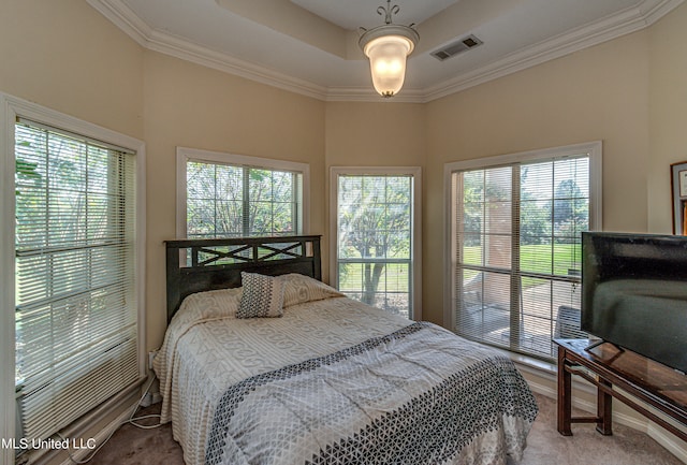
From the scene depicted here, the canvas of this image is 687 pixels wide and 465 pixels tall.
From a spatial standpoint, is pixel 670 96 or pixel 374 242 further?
pixel 374 242

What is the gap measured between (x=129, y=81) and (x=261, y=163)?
117 cm

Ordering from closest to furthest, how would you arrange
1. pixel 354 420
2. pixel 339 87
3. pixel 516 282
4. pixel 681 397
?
pixel 354 420 → pixel 681 397 → pixel 516 282 → pixel 339 87

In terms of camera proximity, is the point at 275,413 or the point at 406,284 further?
the point at 406,284

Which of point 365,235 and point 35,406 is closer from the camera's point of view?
point 35,406

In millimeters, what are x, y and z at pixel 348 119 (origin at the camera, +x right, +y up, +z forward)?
(55, 1276, 3451)

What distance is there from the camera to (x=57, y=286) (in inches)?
68.4

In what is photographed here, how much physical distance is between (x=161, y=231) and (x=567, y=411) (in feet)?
10.8

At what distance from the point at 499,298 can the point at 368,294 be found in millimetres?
1342

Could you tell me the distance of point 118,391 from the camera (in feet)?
7.07

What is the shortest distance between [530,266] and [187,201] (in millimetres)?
3083

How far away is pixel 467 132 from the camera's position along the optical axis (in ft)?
10.2

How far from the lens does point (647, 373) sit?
1665mm

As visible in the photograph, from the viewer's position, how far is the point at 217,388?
57.8 inches

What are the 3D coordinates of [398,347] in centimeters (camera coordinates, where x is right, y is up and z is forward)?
(33, -69, 183)

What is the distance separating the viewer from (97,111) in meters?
1.96

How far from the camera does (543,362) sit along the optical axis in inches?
105

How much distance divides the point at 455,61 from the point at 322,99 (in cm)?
141

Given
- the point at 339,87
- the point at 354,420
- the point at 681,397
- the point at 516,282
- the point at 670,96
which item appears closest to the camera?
the point at 354,420

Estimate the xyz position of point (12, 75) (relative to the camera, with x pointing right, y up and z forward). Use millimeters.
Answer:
(-1592, 754, 1466)

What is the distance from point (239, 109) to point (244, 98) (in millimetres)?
120

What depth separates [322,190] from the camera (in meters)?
3.44

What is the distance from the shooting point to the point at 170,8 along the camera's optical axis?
214 centimetres
